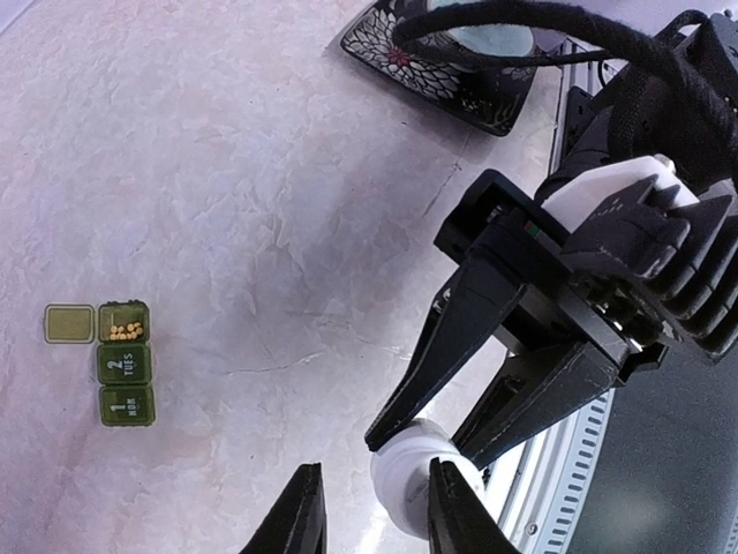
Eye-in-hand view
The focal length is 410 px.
The camera is separated from point 435,69 by 39 centimeters.
A straight line from point 268,225 to point 407,387 would be 22 centimeters long.
Of point 58,294 and point 608,210, the one in front from the camera's view is point 608,210.
Looking through the camera, point 253,499 is about 26 centimeters away.
Point 407,387 lies at roughly 13 centimeters from the camera.
In terms of distance to the camera, between point 528,269 and point 268,225 the larger belongs to point 268,225.
